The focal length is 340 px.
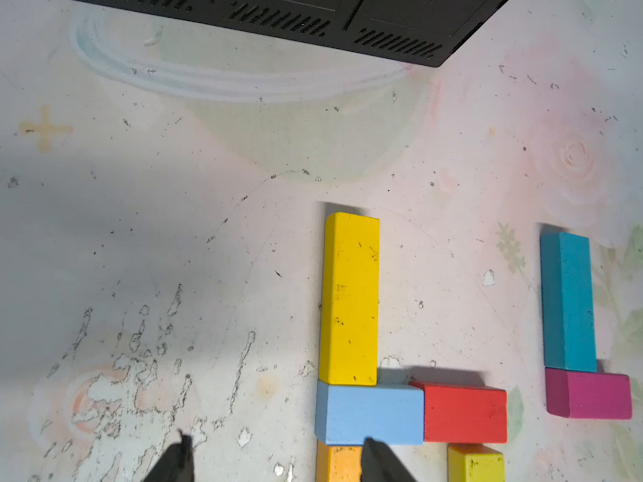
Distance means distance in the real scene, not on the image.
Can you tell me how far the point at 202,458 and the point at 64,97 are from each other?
0.621 ft

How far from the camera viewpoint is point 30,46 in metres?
0.16

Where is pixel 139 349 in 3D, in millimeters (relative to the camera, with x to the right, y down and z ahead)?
(-92, 52, 160)

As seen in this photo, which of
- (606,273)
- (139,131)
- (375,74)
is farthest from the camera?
(606,273)

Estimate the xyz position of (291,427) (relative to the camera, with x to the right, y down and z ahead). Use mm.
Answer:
(-18, 96, 184)

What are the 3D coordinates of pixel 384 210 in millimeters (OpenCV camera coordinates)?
(39, -18, 228)

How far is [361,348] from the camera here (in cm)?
19.2

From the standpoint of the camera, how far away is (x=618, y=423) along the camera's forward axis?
0.921 ft

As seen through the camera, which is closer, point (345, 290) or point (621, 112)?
point (345, 290)

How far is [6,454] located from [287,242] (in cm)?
16.3

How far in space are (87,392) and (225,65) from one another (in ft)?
0.60

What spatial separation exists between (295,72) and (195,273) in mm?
134

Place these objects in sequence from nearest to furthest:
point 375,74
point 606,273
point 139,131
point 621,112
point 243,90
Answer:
point 139,131, point 243,90, point 375,74, point 606,273, point 621,112

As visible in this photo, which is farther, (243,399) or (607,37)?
(607,37)

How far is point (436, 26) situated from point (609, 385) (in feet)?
0.83

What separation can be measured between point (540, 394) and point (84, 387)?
0.29 meters

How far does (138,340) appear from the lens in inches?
6.32

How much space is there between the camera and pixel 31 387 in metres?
0.14

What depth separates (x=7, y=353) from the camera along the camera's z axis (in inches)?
5.44

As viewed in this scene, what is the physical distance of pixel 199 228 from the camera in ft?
0.59

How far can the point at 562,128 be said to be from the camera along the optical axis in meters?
0.31

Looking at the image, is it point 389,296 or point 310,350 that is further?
point 389,296

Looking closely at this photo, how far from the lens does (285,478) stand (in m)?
0.18
